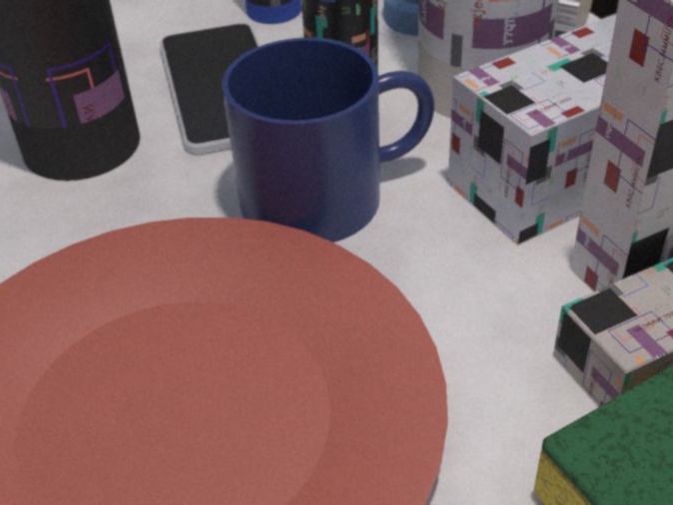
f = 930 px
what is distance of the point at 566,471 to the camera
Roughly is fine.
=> I'd say 15 inches.
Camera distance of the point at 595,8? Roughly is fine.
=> The depth is 46 inches.
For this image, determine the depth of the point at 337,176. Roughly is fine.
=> About 20 inches.
